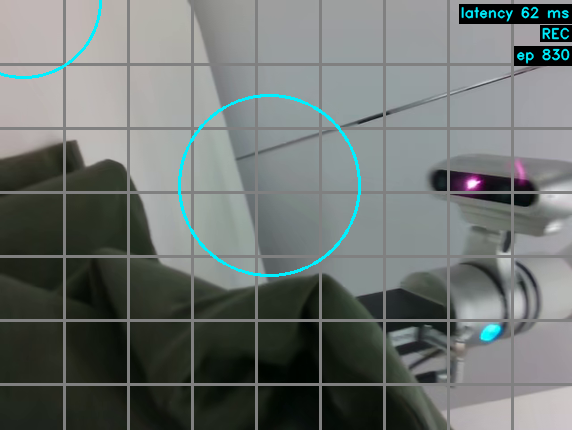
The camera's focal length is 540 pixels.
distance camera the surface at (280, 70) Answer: roughly 0.677 m
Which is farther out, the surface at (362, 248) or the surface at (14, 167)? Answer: the surface at (362, 248)
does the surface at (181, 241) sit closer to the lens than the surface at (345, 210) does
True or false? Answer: true
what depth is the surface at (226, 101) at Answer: roughly 0.692 m
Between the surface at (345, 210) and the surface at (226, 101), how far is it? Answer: roughly 0.205 m
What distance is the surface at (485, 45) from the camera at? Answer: roughly 0.631 m
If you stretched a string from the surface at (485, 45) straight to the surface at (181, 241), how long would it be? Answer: roughly 0.423 m
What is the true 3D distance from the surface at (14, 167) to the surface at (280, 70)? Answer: roughly 0.457 m
